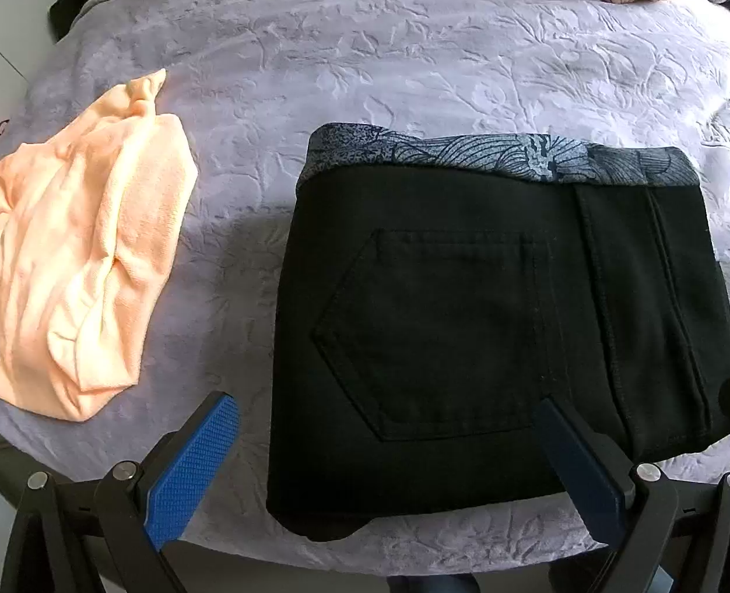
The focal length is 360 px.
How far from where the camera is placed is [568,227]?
0.527ft

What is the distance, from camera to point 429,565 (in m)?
0.172

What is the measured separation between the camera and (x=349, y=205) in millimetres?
158

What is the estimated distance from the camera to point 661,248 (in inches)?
5.85

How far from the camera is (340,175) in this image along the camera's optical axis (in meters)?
0.162

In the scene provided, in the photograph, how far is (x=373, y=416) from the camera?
137 mm

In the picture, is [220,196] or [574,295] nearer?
[574,295]

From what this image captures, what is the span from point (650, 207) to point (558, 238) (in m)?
0.072

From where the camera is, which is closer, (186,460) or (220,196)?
(186,460)

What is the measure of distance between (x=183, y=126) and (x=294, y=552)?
0.344 m

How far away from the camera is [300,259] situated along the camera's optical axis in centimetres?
15.8

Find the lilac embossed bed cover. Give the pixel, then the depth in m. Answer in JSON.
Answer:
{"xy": [441, 62], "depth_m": 0.253}

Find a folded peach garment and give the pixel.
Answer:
[68, 266]

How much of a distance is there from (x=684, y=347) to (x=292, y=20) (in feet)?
1.405

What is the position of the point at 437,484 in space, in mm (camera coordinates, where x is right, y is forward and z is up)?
(28, 127, -75)

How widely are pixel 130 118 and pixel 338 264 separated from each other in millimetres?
289

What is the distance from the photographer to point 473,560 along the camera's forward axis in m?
0.167

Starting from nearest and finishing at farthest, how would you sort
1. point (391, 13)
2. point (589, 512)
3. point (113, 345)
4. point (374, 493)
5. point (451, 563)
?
1. point (589, 512)
2. point (374, 493)
3. point (451, 563)
4. point (113, 345)
5. point (391, 13)

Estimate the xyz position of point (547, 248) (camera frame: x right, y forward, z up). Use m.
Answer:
(0.088, 0.157, 0.023)
